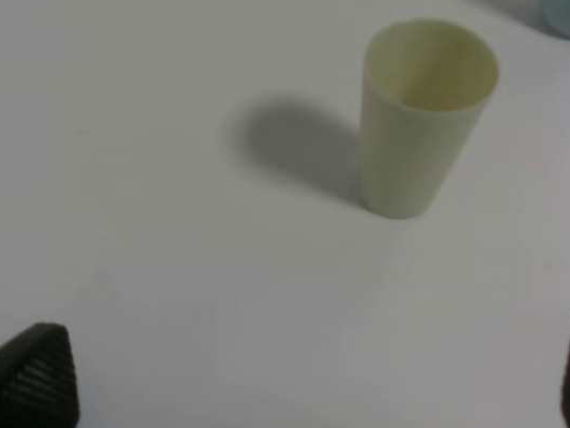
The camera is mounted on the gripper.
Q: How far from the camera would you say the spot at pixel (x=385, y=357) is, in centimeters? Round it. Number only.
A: 32
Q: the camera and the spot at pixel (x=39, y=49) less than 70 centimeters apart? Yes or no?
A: yes
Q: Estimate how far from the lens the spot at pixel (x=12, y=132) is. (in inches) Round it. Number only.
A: 16
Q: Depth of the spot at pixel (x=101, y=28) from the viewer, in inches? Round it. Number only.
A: 19
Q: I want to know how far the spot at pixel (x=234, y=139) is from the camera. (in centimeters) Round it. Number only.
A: 41
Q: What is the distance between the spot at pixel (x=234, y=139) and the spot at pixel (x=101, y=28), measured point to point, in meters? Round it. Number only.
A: 0.15
